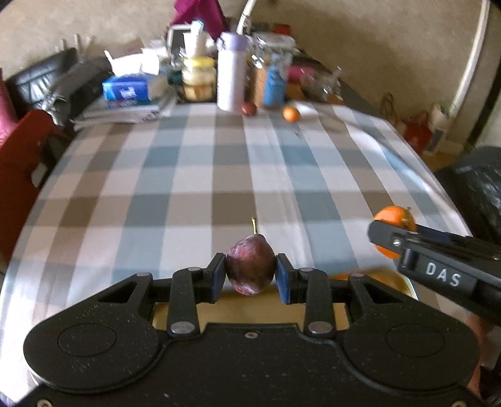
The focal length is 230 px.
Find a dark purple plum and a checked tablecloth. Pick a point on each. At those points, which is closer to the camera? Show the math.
Dark purple plum: at (249, 265), depth ≈ 13.0 cm
Checked tablecloth: at (219, 175), depth ≈ 37.0 cm
Compare the depths: 13.0 < 37.0
Closer to the camera: dark purple plum
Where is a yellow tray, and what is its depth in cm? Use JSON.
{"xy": [404, 283], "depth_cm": 23.9}
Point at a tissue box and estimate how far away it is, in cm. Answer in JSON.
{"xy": [131, 87], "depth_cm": 48.2}
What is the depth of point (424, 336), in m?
0.046
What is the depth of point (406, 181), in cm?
41.4
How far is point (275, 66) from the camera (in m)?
0.451
